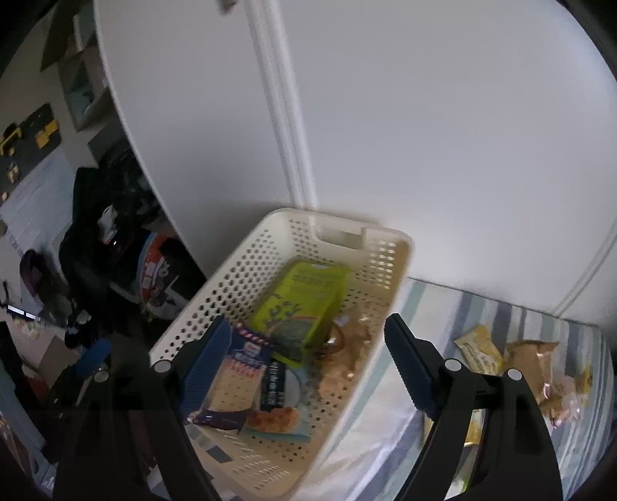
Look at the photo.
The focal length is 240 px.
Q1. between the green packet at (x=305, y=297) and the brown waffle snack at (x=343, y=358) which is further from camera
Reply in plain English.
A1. The green packet, by depth.

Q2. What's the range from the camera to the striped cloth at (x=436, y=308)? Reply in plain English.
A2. 27.5 centimeters or so.

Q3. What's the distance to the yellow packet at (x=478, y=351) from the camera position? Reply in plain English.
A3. Roughly 21.3 centimeters from the viewpoint.

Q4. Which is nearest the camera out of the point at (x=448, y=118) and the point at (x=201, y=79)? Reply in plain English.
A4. The point at (x=448, y=118) is nearer the lens.

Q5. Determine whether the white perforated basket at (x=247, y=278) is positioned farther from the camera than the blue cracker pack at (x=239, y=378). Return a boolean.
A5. True

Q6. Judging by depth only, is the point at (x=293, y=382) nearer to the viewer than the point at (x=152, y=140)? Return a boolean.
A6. True

